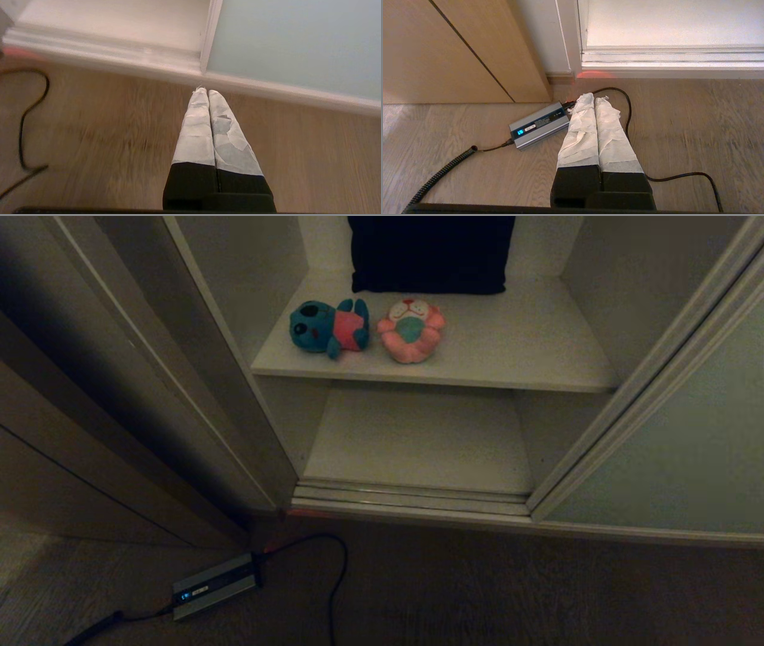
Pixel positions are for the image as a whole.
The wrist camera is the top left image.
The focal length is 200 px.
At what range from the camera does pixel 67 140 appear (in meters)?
0.710

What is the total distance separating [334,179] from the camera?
0.738 metres

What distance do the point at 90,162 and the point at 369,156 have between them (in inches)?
40.93

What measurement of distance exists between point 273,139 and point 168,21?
0.642 meters

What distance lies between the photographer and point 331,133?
0.811 m

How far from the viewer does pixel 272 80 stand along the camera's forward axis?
74.8 centimetres

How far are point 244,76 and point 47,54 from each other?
2.549 ft

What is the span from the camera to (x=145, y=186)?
674mm

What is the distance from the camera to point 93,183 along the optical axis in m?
0.664

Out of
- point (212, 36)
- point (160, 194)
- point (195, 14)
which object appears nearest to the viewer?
point (212, 36)

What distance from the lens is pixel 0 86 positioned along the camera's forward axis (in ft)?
2.514

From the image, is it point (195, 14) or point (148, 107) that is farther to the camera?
point (195, 14)

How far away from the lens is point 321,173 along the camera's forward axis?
74.3 cm

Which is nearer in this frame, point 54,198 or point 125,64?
point 54,198

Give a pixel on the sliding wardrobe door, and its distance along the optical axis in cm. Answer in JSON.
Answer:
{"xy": [293, 36], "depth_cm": 55.0}

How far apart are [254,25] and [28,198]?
0.852 m

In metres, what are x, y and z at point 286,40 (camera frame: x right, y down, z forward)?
(0.269, -0.186, 0.567)

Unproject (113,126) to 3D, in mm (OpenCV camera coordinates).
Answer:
(-284, 71, 745)
